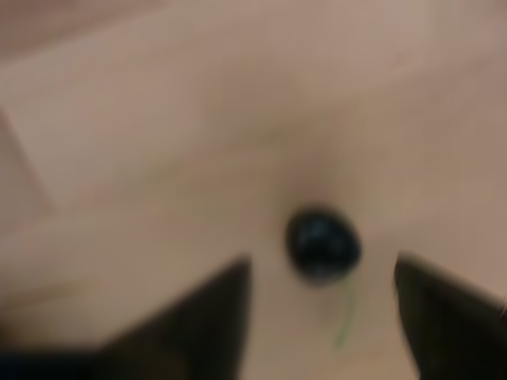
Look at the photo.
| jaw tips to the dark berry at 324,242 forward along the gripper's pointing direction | 0.8 cm. |
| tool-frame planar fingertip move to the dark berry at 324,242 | Right: 0.3 cm, up: 0.6 cm. |
